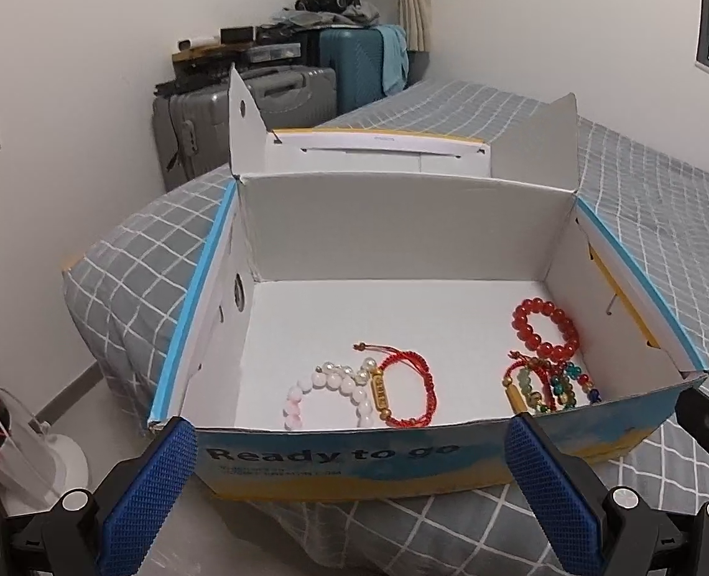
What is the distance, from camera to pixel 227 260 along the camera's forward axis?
276mm

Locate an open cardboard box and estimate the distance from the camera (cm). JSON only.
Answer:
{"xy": [396, 248], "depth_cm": 37.4}

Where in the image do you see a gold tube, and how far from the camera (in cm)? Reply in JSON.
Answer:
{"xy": [380, 390], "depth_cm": 29.4}

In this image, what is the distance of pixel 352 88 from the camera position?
3.336 ft

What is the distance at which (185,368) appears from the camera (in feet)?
0.602

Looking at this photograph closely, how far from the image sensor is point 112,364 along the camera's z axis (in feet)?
1.263

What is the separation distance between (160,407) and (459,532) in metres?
0.215

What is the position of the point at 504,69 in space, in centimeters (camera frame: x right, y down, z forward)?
(52.9, -78.5, 112.9)

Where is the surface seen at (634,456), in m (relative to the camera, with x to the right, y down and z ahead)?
(0.247, 0.141, 0.244)

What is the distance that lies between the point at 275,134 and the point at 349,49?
622 millimetres

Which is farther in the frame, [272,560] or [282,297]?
[272,560]

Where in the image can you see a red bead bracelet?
(546, 327)

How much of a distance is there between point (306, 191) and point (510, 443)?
27.4 cm

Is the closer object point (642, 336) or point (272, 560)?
point (642, 336)

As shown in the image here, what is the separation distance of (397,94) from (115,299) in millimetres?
1027

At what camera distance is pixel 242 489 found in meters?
0.207

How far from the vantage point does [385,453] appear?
0.170 m

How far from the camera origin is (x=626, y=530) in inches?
1.94

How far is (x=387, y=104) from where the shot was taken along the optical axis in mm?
1017

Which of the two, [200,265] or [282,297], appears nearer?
[200,265]
